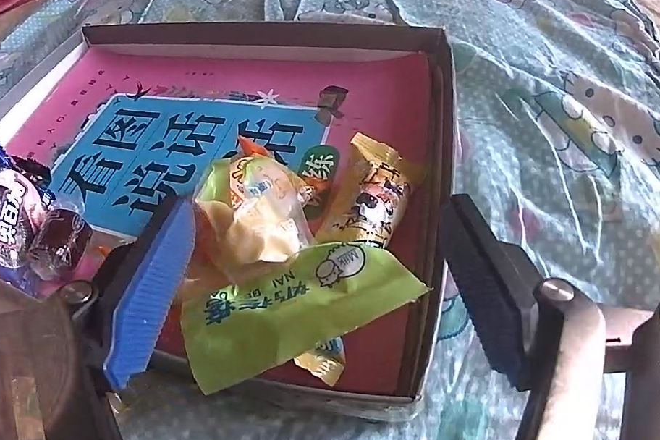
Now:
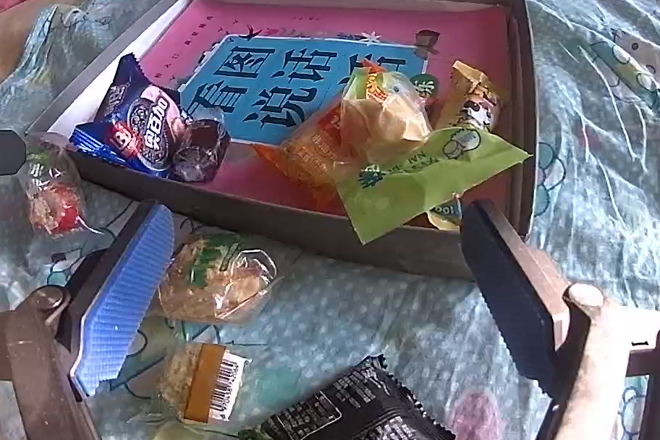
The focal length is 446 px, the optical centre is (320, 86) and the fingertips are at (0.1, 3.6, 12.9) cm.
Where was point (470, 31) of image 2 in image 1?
[384, 86]
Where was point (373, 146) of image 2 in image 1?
[228, 264]
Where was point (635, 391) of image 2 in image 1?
out of view
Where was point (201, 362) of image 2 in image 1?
out of view
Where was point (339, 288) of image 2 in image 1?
[201, 421]
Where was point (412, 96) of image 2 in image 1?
[287, 193]
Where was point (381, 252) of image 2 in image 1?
[244, 390]
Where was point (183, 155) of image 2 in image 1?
[35, 254]
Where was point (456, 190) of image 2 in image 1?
[322, 338]
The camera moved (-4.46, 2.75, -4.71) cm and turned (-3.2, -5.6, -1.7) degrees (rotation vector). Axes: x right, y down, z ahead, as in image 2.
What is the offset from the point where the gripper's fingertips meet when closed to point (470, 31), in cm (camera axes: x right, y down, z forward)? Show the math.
Same point in image 1: (384, 86)
Lens distortion: too large to triangulate
Depth by eye ~ 31.8 cm
Right of the camera ~ 11.2 cm
Down from the camera ~ -4.1 cm
From the fingertips = (right, down, depth) - fingertips = (11.2, -4.1, 31.8) - (0.1, 3.6, 12.9) = (11.1, -7.7, 18.9) cm
Between the fingers? no
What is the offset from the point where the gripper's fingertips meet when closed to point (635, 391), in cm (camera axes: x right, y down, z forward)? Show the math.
Same point in image 1: out of view, so can't triangulate
Depth by eye ~ 11.6 cm
Right of the camera ~ 13.1 cm
Down from the camera ~ 12.7 cm
From the fingertips = (right, down, depth) - fingertips = (13.1, 12.7, 11.6) - (0.1, 3.6, 12.9) = (13.0, 9.1, -1.3) cm
Between the fingers? no
